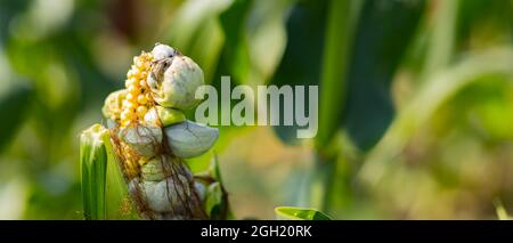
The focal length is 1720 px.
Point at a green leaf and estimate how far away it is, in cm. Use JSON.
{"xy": [102, 178], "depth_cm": 132.1}
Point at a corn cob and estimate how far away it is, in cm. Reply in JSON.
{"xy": [148, 129], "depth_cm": 129.5}
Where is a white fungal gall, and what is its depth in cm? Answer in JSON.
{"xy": [176, 82], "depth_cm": 127.5}
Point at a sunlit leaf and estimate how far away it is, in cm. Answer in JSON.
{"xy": [299, 213], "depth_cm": 133.5}
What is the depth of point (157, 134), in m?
1.293
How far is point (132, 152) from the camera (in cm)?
131.1
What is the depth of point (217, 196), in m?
1.402
